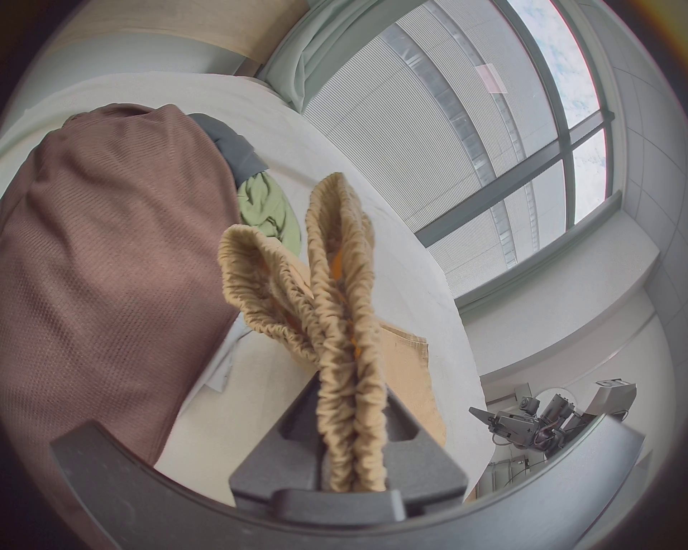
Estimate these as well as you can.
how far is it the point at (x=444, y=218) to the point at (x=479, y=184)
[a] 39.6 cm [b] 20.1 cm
[a] 39.6 cm

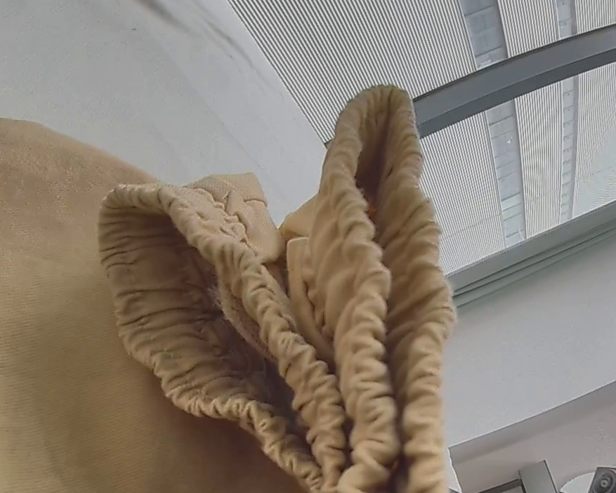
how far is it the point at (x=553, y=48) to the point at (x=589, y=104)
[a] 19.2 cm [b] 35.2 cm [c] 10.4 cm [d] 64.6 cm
[b] 35.2 cm

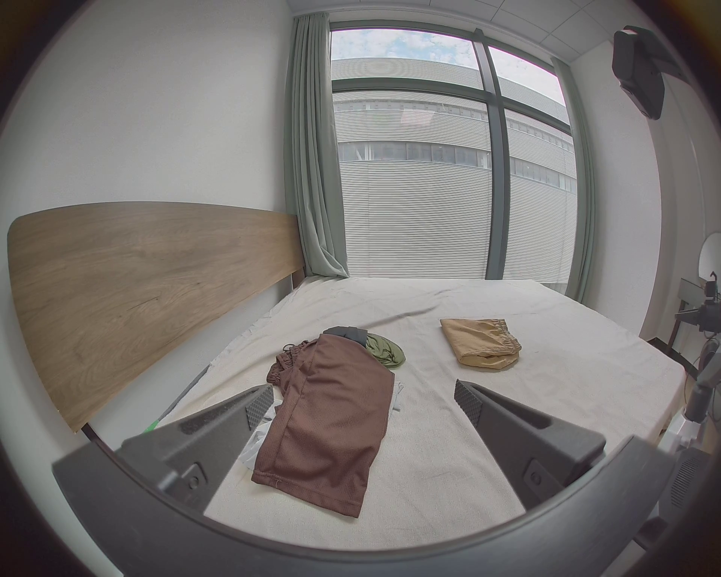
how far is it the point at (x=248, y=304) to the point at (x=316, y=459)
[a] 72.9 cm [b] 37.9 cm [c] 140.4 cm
[a] 72.9 cm

